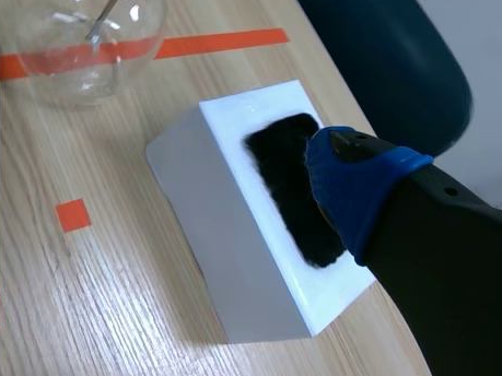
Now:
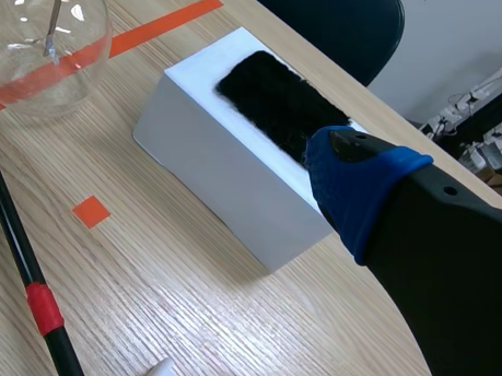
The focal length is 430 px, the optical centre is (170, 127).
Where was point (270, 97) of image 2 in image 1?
[298, 169]
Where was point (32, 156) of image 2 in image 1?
[36, 136]
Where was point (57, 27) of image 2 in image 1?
[107, 19]
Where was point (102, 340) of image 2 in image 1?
[32, 354]
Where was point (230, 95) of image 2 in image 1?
[256, 152]
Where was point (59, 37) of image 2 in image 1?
[107, 28]
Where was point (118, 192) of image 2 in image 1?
[108, 204]
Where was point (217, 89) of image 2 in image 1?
[246, 140]
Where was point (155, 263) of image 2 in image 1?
[116, 292]
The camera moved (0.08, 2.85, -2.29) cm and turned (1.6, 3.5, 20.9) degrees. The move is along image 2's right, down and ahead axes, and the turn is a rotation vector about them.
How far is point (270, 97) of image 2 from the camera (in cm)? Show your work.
Same point in image 1: (298, 169)
Lens distortion: small
Corrected for the turn = (298, 169) rotated by (-1.6, -3.5, -20.9) degrees = (279, 137)
Disparity in y = 137 - 97 = 40 px
Pixels from centre = 137 - 127 = 10 px
Depth = (focal length · move down - pixels from centre · move ahead) / disparity = (430 · 2.85 - 10 · (-2.29)) / 40 = (1225.5 - (-22.9)) / 40 = 1248.4 / 40 = 31.2 cm
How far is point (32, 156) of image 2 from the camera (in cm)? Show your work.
Same point in image 1: (36, 136)
Lens distortion: small
Corrected for the turn = (36, 136) rotated by (-1.6, -3.5, -20.9) degrees = (21, 201)
Disparity in y = 201 - 156 = 45 px
Pixels from centre = 201 - 127 = 74 px
Depth = (focal length · move down - pixels from centre · move ahead) / disparity = (430 · 2.85 - 74 · (-2.29)) / 45 = (1225.5 - (-169.46)) / 45 = 1394.96 / 45 = 31.0 cm
